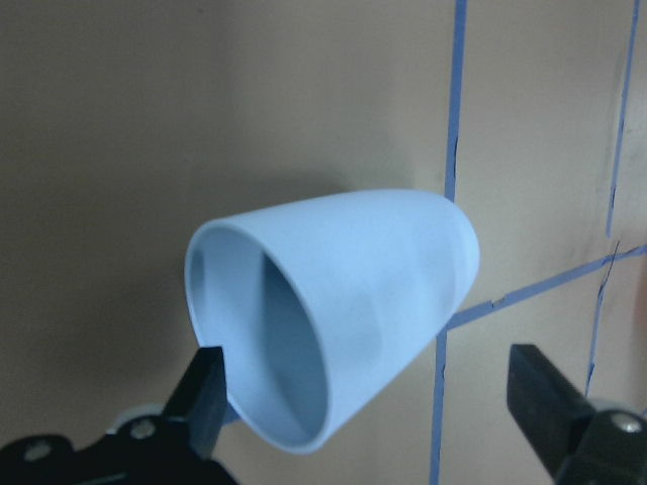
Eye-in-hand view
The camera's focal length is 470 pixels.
Query: Which vertical way does the arm shift, in its camera's picture, to aim straight at the cup near column 319, row 293?
Result: up
Query: Q: lateral offset of the cup near column 319, row 293 from the end effector's fingertips. (Unit: cm)
Result: left by 1.4 cm
